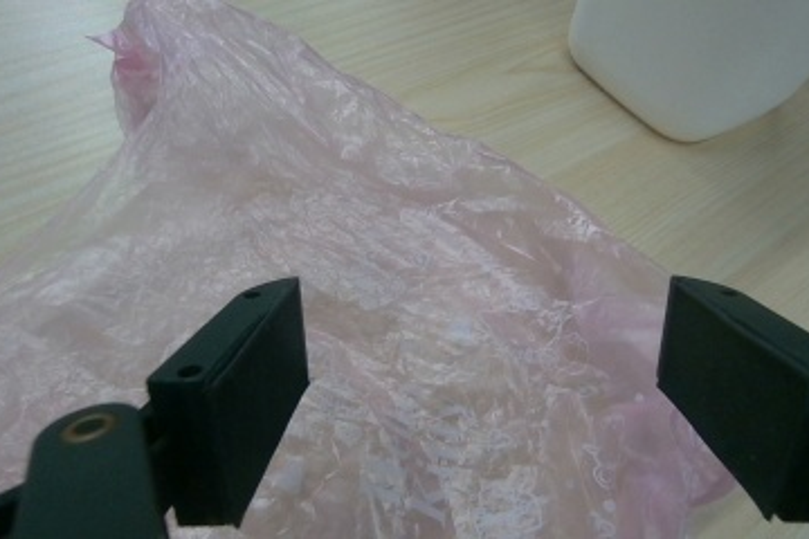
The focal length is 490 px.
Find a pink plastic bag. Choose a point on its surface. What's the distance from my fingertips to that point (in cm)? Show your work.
Where the fingertips would meet: at (489, 297), depth ≈ 11.2 cm
Pink plastic bag: at (486, 425), depth ≈ 16.0 cm
Forward = object depth - fingertip depth = 16.0 - 11.2 = 4.8 cm
Right of the fingertips ≈ 0.4 cm
Down from the fingertips ≈ 4.5 cm
Straight-line distance = √(forward² + right² + down²) = √(4.8² + 0.4² + 4.5²) = 6.6 cm
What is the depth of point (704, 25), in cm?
20.3
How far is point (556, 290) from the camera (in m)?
0.189
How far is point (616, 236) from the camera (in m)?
0.206
